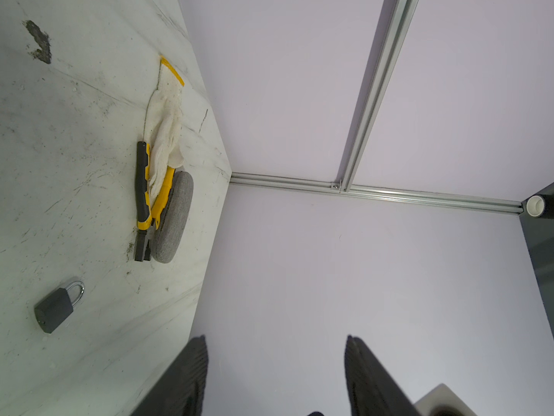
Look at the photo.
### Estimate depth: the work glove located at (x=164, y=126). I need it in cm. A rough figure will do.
42cm.

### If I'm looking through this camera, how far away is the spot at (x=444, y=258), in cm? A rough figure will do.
78cm.

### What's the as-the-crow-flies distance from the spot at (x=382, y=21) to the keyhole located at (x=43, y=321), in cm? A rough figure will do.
62cm.

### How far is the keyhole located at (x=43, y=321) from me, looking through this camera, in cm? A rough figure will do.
26cm.

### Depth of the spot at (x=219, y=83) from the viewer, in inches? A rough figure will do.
24in.

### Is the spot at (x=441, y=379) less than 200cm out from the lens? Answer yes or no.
Yes.

